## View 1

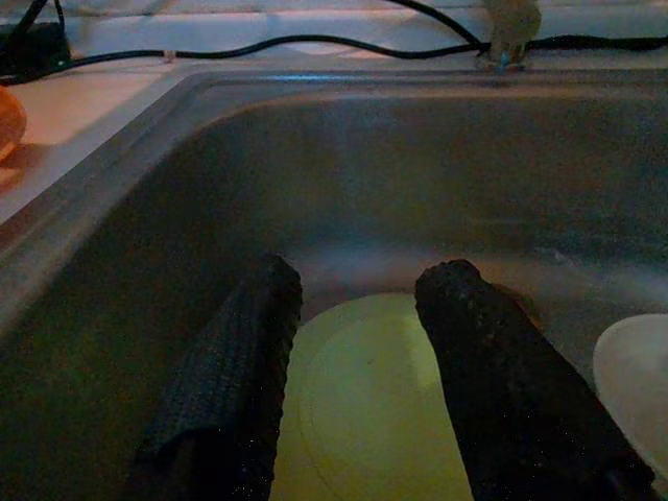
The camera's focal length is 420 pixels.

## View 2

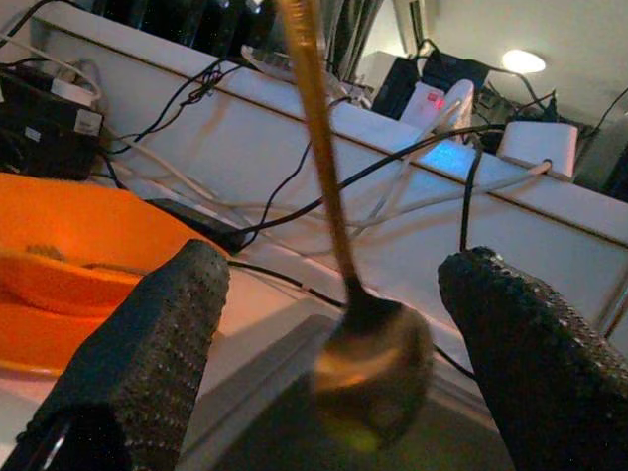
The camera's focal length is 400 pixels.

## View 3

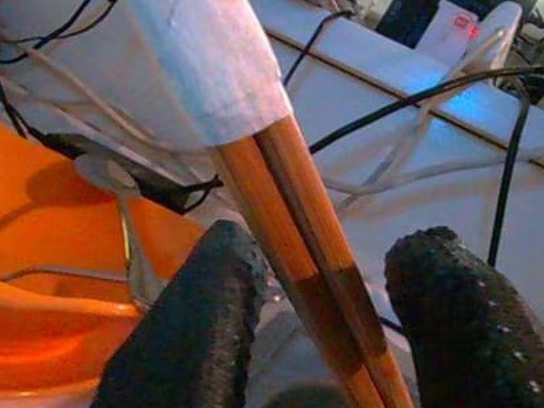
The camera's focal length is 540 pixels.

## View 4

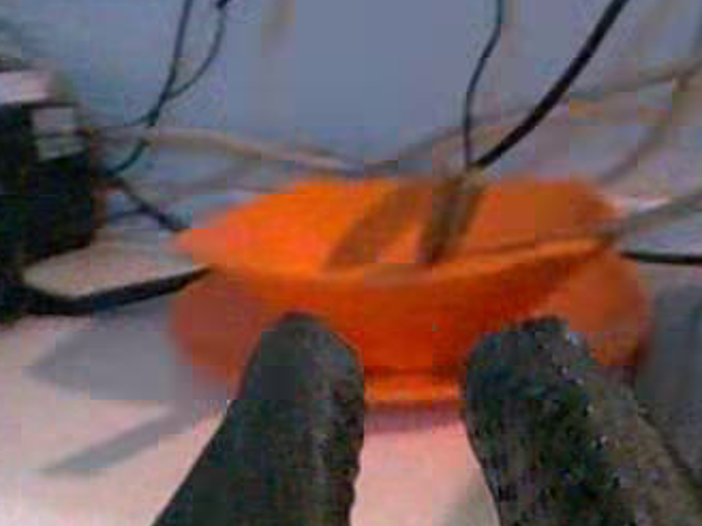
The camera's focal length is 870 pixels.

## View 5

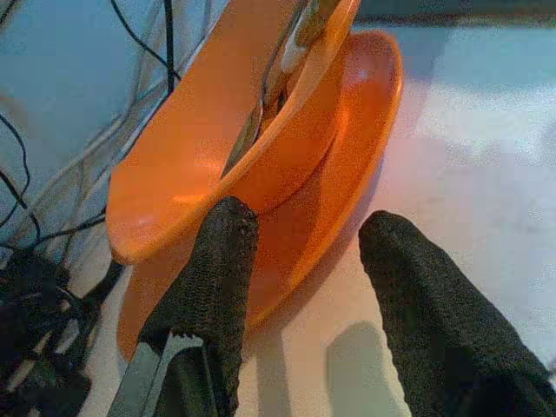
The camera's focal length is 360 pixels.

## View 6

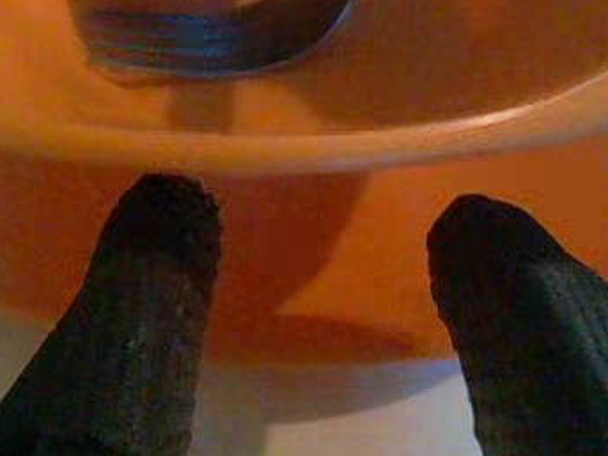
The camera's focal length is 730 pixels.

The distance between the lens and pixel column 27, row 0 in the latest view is 144 mm.
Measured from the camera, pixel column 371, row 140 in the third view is 466 mm away.
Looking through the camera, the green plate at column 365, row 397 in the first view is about 286 mm away.
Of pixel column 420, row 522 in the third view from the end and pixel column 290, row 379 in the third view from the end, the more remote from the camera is pixel column 420, row 522 in the third view from the end.
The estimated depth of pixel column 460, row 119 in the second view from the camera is 456 mm.
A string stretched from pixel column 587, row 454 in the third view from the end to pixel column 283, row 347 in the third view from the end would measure 35 mm.
